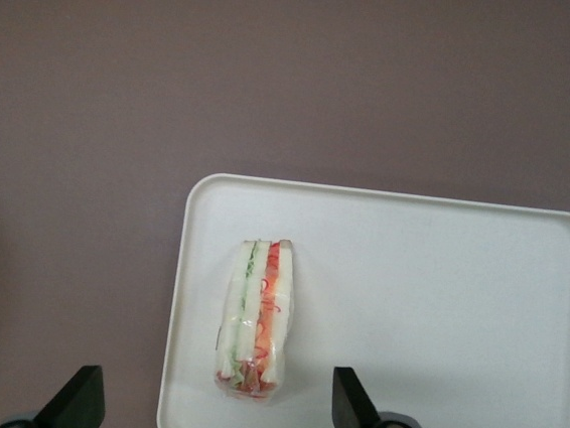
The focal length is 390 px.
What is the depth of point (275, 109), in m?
0.39
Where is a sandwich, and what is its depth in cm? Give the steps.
Position in the image: (256, 319)
Edge pixels: (244, 395), (267, 241)
Span in pixels = √((267 - 244)² + (395 - 241)²) = 156 px
True span ≈ 13.7 cm
Distance from the camera = focal length × true span / span in pixels = 390 × 13.7 / 156 = 34.2 cm
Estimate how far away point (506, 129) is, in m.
0.37
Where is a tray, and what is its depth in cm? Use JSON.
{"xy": [428, 302], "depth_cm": 35.7}
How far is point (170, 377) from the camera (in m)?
0.37
